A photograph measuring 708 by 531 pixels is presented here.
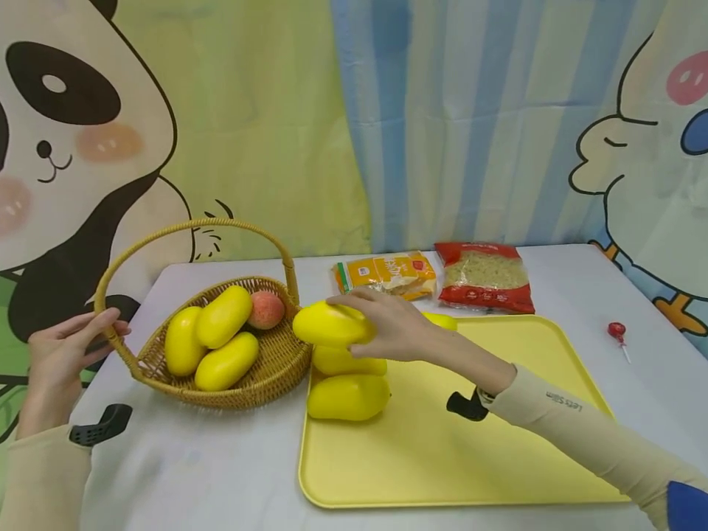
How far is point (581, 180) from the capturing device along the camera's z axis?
715mm

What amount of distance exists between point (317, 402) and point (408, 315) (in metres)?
0.207

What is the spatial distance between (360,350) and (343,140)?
424 mm

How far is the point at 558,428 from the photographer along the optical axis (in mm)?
312

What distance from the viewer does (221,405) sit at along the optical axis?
473 millimetres

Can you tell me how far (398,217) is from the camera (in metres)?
0.718

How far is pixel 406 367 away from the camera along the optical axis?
0.626 metres

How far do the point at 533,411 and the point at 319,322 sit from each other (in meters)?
0.253

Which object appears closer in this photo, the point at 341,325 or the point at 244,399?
the point at 341,325

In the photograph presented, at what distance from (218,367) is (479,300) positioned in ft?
1.500

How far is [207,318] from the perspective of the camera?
0.527 meters

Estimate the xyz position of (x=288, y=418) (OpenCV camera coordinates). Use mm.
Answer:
(-94, 243, 494)

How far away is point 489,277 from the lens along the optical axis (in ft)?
2.158

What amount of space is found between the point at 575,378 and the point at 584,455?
9.96 inches

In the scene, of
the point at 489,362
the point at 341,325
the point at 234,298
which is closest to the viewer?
the point at 489,362

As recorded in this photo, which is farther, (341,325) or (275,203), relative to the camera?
(275,203)

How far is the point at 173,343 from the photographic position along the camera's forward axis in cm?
54.2

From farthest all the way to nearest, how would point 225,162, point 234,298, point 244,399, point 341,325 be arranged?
point 225,162, point 234,298, point 244,399, point 341,325

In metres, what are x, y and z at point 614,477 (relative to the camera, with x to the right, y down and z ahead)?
(0.223, 0.202, 0.291)

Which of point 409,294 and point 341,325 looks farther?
point 409,294

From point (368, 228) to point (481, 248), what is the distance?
24.2cm

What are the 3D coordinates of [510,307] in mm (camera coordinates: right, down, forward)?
(286, 85, 626)

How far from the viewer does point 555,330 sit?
575 mm
